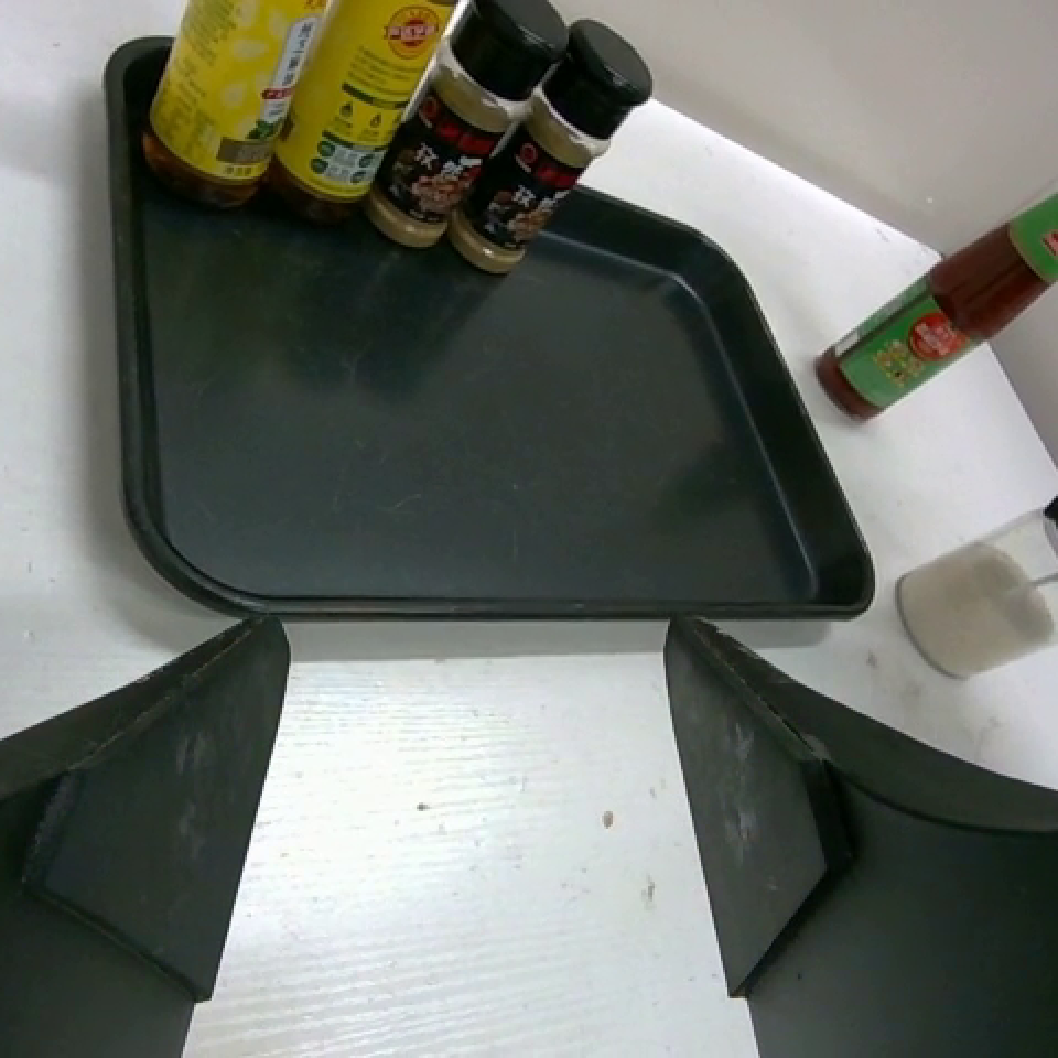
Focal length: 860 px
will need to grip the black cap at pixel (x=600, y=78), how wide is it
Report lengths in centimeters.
4 centimeters
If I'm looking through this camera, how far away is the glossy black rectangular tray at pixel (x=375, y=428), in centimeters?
32 centimeters
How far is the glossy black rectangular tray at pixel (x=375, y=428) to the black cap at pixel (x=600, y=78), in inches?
6 inches
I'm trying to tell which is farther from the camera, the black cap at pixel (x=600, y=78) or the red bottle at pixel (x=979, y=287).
The red bottle
